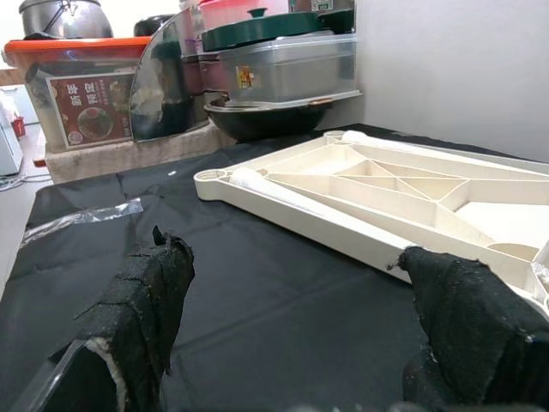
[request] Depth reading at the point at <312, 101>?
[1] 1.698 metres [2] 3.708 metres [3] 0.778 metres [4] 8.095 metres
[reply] 3
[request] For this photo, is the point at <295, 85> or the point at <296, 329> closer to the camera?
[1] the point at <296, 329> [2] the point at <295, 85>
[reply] 1
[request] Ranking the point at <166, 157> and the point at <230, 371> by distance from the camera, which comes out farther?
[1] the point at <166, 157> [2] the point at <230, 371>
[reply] 1
